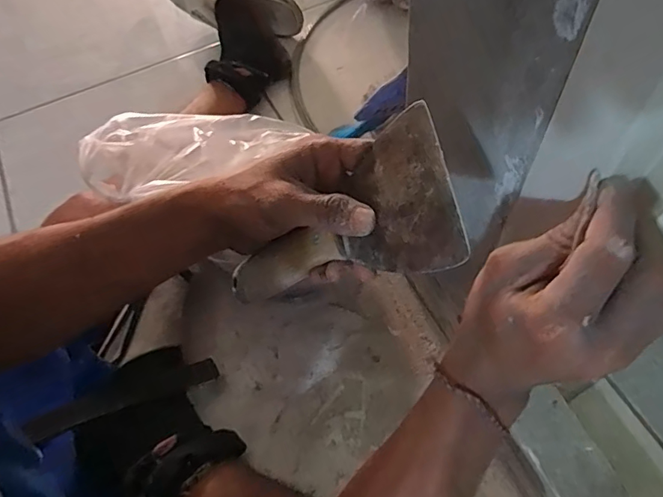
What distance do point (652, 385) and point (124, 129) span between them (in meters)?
0.667

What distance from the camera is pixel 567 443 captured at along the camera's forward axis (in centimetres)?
46.0

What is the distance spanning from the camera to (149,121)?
56.2cm

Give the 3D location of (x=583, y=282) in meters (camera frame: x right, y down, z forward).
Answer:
(0.102, 0.013, 0.184)

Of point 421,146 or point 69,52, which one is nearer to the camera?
point 421,146

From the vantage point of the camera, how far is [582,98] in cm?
19.2

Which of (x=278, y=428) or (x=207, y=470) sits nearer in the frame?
(x=207, y=470)

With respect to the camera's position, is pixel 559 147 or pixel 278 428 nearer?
pixel 559 147

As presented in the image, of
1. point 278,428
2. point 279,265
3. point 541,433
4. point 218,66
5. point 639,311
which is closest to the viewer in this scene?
point 639,311

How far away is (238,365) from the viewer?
0.589 m

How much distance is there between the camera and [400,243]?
25.4 centimetres

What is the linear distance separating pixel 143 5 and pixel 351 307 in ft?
2.563

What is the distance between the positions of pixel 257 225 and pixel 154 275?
99 millimetres

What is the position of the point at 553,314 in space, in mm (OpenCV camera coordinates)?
(92, 27, 190)

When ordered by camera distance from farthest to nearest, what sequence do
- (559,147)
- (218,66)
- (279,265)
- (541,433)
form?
(218,66)
(541,433)
(279,265)
(559,147)

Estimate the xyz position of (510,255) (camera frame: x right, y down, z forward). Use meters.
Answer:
(0.088, 0.003, 0.225)

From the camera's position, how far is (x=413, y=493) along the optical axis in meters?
0.255

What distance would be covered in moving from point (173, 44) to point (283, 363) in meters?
0.647

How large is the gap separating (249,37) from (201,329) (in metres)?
0.491

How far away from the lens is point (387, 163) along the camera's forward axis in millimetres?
268

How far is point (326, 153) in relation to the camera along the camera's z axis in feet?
0.931

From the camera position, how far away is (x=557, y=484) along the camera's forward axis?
0.447 meters

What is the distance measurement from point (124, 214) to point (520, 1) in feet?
0.848
